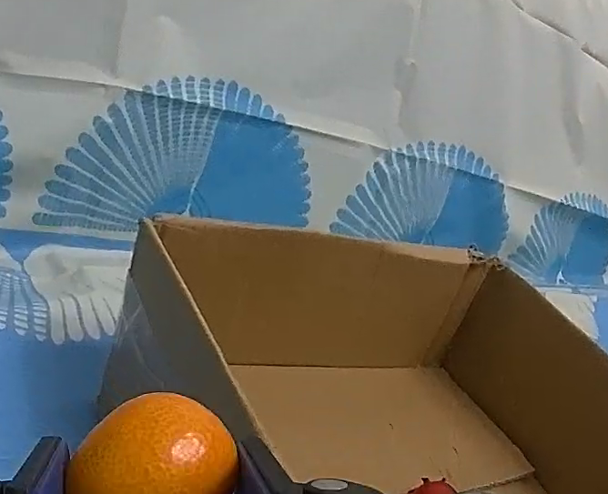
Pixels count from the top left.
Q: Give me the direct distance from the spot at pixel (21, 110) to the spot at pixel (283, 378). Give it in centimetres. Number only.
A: 30.4
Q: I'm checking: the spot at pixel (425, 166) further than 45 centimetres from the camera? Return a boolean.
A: true
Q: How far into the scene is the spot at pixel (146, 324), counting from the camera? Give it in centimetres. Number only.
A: 35.1
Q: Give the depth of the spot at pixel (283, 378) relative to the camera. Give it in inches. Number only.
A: 18.5
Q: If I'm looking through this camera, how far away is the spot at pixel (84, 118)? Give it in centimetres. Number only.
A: 54.9
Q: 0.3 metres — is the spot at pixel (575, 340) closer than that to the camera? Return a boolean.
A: false
